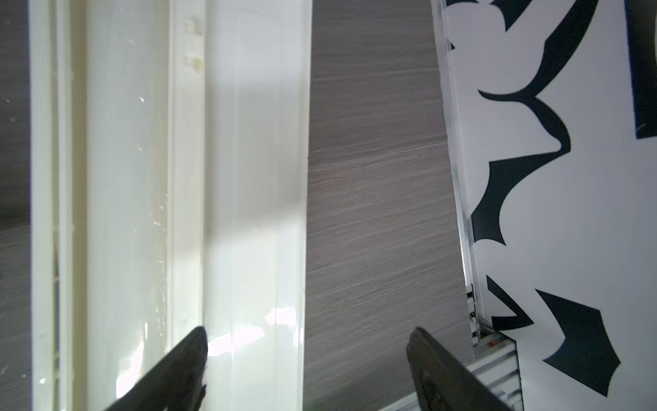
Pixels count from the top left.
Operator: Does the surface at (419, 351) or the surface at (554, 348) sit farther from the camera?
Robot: surface at (554, 348)
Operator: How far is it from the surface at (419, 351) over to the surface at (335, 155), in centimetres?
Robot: 20
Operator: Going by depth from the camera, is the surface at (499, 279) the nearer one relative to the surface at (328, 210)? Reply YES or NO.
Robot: NO
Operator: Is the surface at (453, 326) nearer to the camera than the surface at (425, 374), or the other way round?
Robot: surface at (425, 374)
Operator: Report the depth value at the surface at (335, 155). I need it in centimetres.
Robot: 26
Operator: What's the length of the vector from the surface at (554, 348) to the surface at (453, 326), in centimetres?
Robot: 13
